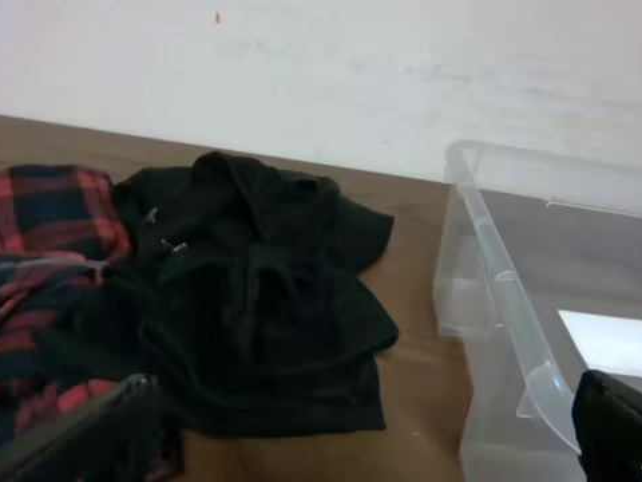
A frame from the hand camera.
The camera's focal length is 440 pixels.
| axial distance tip to the black garment seen at x=236, y=312 | 15.9 cm. |
| tool tip to the plaid garment seen at x=27, y=232 along axis | 22.4 cm. |
| left or right the plaid garment seen at x=27, y=232 | Left. |
| the black garment seen at x=236, y=312 horizontal side vs hand | Left. |
